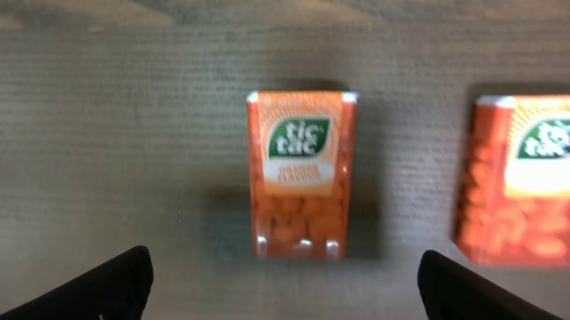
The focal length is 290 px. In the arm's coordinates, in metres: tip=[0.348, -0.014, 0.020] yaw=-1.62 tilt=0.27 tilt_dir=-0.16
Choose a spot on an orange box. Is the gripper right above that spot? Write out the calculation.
Orange box: at (301, 121)
Spot straight below the gripper: (280, 243)
Error right in the picture ~ 0.008 m
Error up in the picture ~ 0.048 m
Picture right, in the arm's axes = (cos(yaw), sin(yaw)) = (cos(-1.62), sin(-1.62)) = (-0.049, -0.999)
Picture up, in the arm's axes = (-sin(yaw), cos(yaw)) = (0.999, -0.049)
Move = error right * picture right + error up * picture up = 0.008 * (-0.049, -0.999) + 0.048 * (0.999, -0.049) = (0.048, -0.010) m
Goal = tip + move = (0.348, -0.014) + (0.048, -0.010) = (0.396, -0.024) m
Length of the move = sqrt(0.048**2 + (-0.010)**2) = 0.049 m
Lined up (within 0.02 m)? 0.049 >= 0.02, so no
